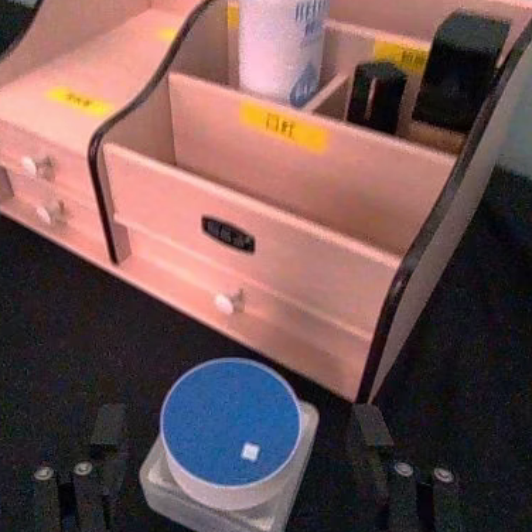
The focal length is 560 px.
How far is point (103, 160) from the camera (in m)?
0.290
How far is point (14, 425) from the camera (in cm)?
27.3
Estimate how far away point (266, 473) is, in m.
0.194
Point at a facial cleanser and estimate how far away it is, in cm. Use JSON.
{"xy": [282, 3], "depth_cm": 25.6}
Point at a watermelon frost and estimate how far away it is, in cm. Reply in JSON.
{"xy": [232, 436], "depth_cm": 20.5}
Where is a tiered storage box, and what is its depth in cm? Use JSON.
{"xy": [303, 229], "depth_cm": 23.5}
